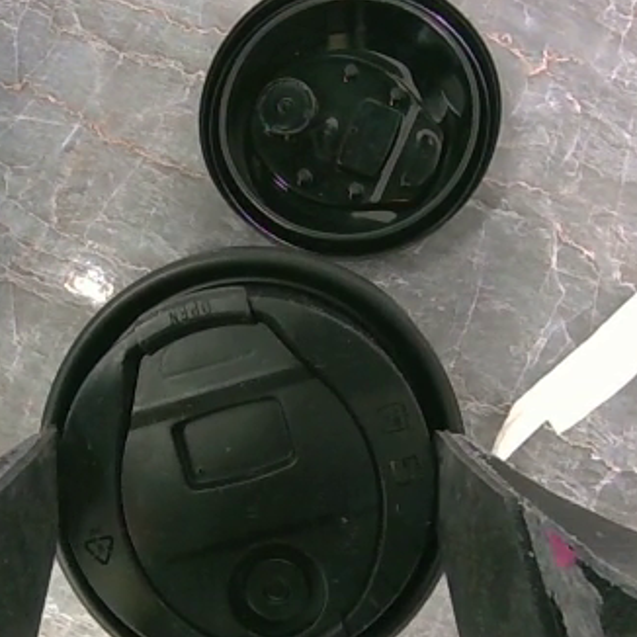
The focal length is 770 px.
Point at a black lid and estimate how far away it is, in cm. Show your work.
Pixel: (249, 407)
Edge pixels: (60, 439), (435, 498)
Size in the image = sqrt((435 - 60)**2 + (498 - 439)**2) = 380 px
True size ~ 7.4 cm
Depth = focal length * true size / size in the image = 770 * 7.4 / 380 = 15.0 cm
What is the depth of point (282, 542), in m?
0.146
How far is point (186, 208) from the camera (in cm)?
25.5
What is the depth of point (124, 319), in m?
0.154
